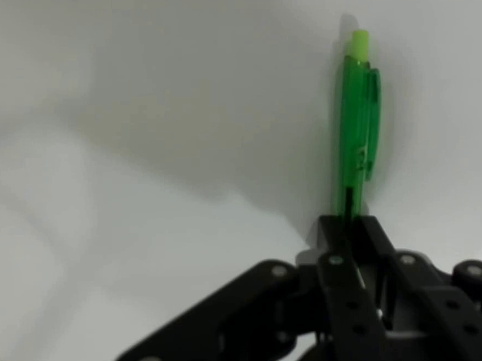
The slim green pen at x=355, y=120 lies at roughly fifteen centimetres from the camera.
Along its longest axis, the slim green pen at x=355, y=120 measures seven centimetres.
